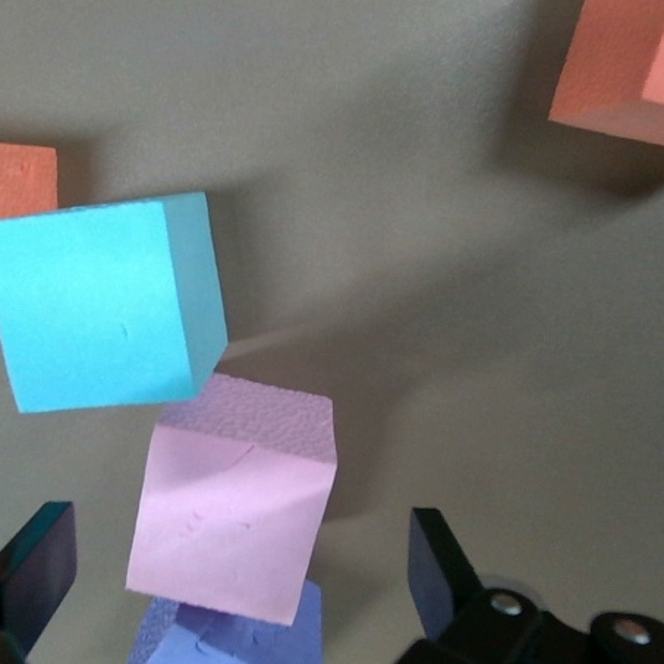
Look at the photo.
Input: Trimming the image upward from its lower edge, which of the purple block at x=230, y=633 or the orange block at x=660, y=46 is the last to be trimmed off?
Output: The orange block
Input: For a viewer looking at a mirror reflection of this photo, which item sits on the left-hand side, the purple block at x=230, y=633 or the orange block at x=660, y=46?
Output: The orange block
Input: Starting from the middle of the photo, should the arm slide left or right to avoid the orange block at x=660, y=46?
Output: Left
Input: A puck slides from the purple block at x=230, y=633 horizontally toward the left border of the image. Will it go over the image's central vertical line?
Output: No
